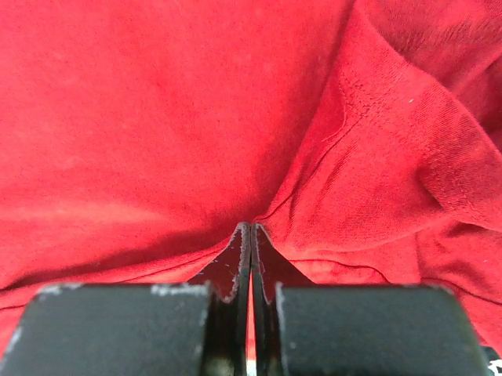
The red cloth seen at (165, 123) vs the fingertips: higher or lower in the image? higher
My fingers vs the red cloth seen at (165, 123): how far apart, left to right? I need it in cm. 4.5 cm left
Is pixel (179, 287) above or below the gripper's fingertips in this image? below
